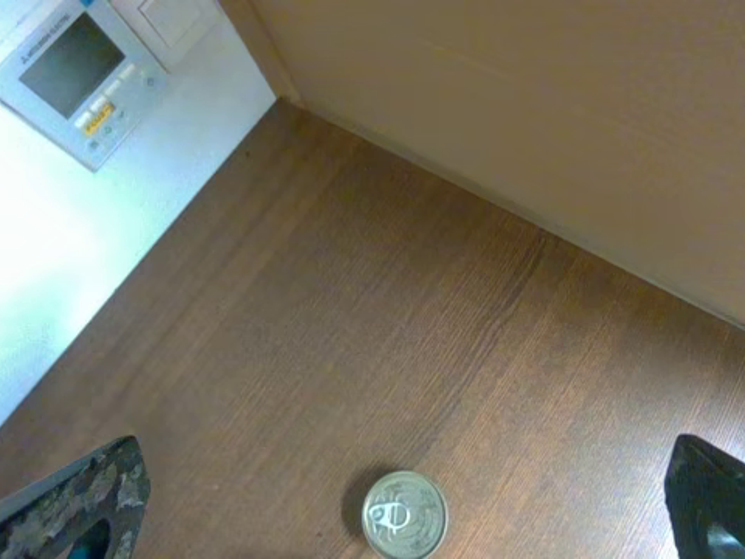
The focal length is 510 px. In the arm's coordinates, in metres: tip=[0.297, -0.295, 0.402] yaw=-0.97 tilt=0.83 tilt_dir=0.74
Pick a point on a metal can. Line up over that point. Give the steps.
Metal can: pixel (402, 517)
Where the gripper would land: (474, 480)
Error right in the image ≈ -0.063 m
Error up in the image ≈ -0.031 m
Image right, in the arm's axes = (cos(yaw), sin(yaw)) = (cos(-0.97), sin(-0.97)) = (0.565, -0.825)
Image up, in the arm's axes = (-sin(yaw), cos(yaw)) = (0.825, 0.565)
Move = error right × image right + error up × image up = -0.063 × (0.565, -0.825) + (-0.031) × (0.825, 0.565) = (-0.061, 0.034) m
New position = tip + move = (0.297, -0.295) + (-0.061, 0.034) = (0.236, -0.261) m
Distance to move = √((-0.061)² + 0.034²) = 0.070 m
Lined up before moving (within 0.02 m)? 0.070 ≥ 0.02, so no
